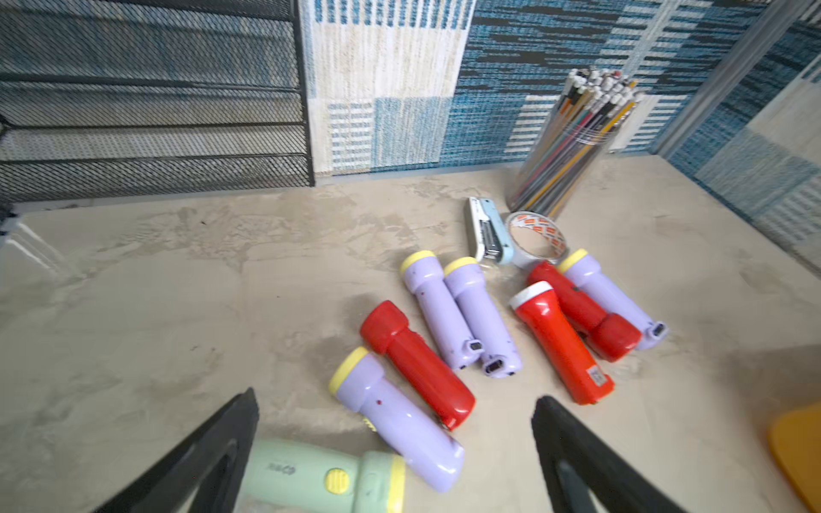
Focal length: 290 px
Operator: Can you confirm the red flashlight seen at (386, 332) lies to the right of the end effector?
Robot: nope
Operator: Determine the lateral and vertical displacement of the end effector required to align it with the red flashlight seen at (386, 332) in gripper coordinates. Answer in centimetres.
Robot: Move 1 centimetre left and 10 centimetres down.
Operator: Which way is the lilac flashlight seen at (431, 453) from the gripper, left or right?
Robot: Confirmed: right.
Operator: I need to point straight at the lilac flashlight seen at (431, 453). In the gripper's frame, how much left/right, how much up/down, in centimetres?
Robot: Go 3 centimetres right and 15 centimetres down.
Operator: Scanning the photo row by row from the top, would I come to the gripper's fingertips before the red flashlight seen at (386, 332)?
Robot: Nope.
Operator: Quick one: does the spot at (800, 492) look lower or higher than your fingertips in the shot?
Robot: In the shot, the spot at (800, 492) appears lower than the fingertips.
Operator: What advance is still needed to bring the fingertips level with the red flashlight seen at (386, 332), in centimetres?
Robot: Roughly 15 centimetres ahead of the tips.
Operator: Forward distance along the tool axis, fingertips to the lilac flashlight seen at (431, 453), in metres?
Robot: Around 0.07 metres forward.
